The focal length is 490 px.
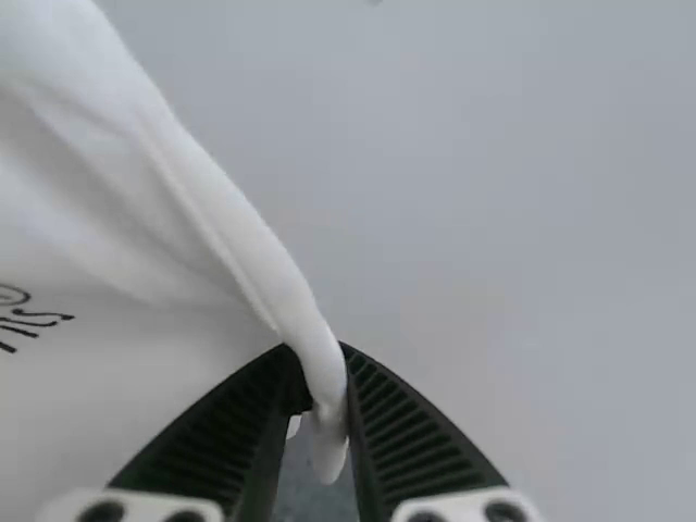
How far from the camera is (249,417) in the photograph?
97 mm

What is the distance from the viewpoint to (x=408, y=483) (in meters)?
0.08

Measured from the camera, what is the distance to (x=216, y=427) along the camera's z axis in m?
0.09

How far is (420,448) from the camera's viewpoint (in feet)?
0.29

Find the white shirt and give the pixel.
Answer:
(141, 239)

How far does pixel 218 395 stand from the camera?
0.10 meters

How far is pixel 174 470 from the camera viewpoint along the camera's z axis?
0.268ft
